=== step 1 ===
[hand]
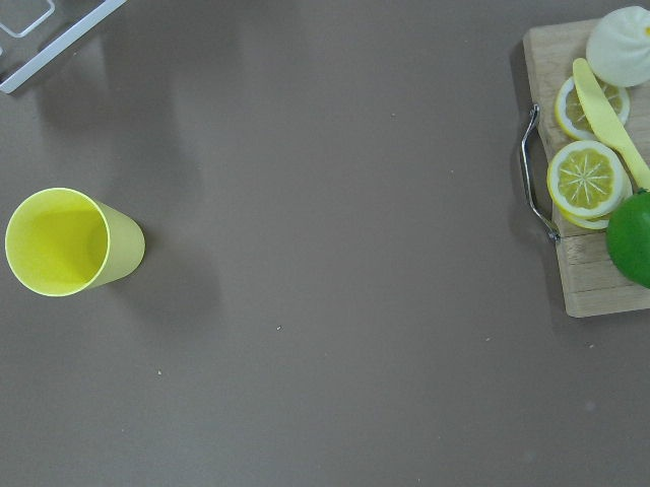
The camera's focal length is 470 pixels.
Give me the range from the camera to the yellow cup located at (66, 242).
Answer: Depth: 15.2 in.
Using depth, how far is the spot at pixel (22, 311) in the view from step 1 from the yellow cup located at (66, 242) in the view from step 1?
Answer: Roughly 3.4 in in a straight line.
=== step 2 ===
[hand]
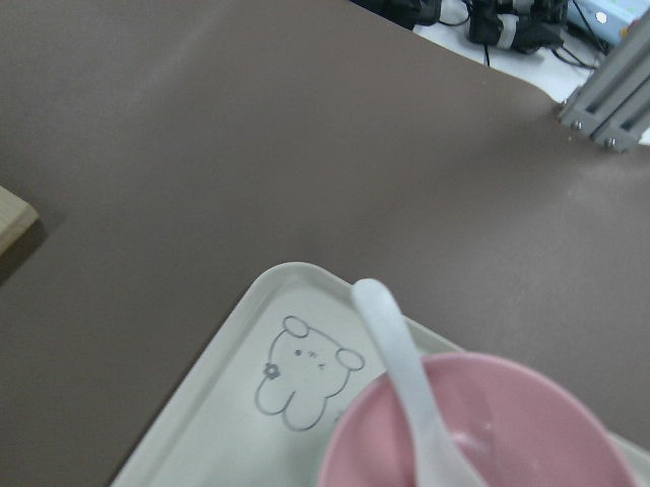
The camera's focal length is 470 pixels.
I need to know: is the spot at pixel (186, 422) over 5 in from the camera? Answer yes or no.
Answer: Yes.
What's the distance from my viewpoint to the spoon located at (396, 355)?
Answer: Somewhere near 9.5 in.
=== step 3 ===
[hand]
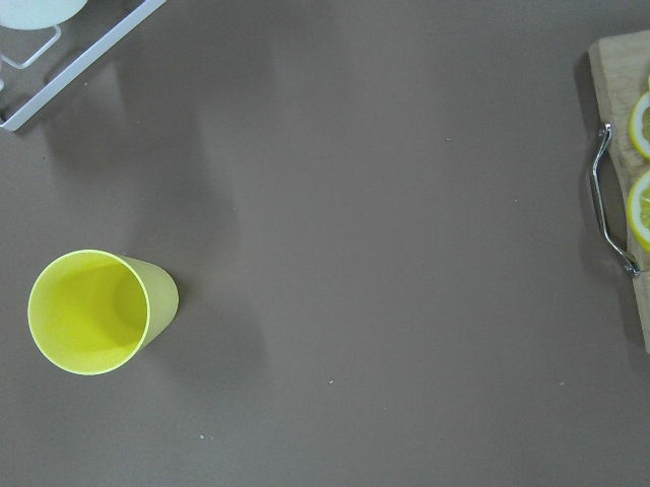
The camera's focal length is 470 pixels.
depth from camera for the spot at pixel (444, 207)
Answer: It's 14.4 in away.
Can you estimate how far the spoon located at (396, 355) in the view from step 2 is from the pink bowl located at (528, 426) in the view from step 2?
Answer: Looks like 3.1 in.
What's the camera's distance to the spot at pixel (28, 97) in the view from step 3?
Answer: 14.8 in or so.
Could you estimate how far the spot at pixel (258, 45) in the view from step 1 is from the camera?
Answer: It's about 16.2 in away.
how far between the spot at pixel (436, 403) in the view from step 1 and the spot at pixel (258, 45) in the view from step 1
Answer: approx 13.5 in
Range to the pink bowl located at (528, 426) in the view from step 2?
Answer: I'd estimate 9.7 in.
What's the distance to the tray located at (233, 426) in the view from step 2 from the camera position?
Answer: 10.9 in, roughly.
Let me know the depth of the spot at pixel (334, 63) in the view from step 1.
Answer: The spot at pixel (334, 63) in the view from step 1 sits about 16.1 in away.
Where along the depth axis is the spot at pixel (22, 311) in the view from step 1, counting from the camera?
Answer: It's about 16.3 in away.
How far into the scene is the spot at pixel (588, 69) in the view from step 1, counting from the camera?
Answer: 14.7 in.
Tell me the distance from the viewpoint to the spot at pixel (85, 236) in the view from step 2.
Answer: Looks like 12.5 in.
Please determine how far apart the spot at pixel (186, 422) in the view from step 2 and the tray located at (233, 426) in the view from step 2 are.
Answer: approx 1.1 in
